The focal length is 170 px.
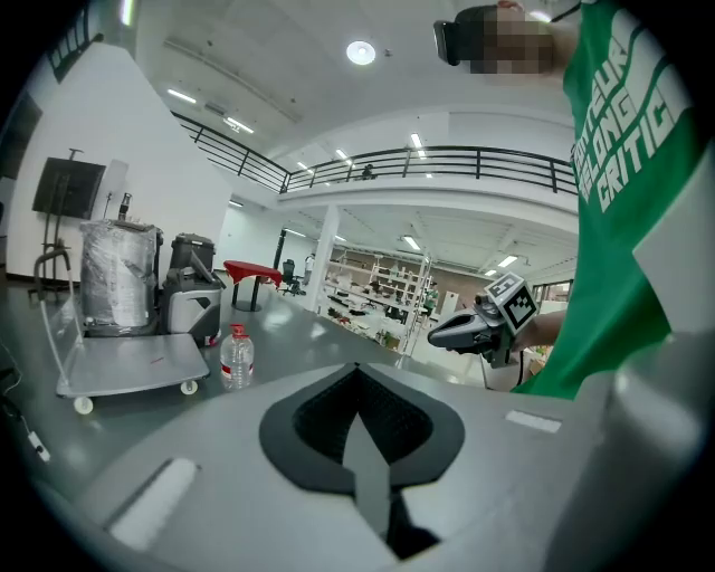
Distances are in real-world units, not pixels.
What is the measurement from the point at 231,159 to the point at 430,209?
15.304ft

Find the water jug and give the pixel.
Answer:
(237,355)

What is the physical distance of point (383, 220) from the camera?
4174mm

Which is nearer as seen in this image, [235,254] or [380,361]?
[380,361]

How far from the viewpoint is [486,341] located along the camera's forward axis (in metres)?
0.25

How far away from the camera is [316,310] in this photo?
3.45m

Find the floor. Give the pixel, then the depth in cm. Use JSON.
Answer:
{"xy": [279, 332], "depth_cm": 216.7}

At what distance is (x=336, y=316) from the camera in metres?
3.50

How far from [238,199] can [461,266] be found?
7.47m

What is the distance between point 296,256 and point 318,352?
17.319ft

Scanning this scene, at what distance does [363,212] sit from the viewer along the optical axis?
13.091 ft

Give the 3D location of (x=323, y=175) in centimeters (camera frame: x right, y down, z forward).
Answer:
(-90.4, -268.0, 392.0)

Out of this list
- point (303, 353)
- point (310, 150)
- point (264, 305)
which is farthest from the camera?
point (310, 150)

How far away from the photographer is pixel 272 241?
5360mm

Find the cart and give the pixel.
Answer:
(134, 365)

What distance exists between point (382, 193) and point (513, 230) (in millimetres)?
2306

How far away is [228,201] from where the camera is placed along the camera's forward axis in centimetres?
227.2

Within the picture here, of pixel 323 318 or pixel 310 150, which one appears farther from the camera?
pixel 310 150

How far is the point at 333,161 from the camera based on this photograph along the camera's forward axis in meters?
3.60

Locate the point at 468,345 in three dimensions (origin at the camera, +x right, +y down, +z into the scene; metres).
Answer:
(0.190, 0.114, 0.253)
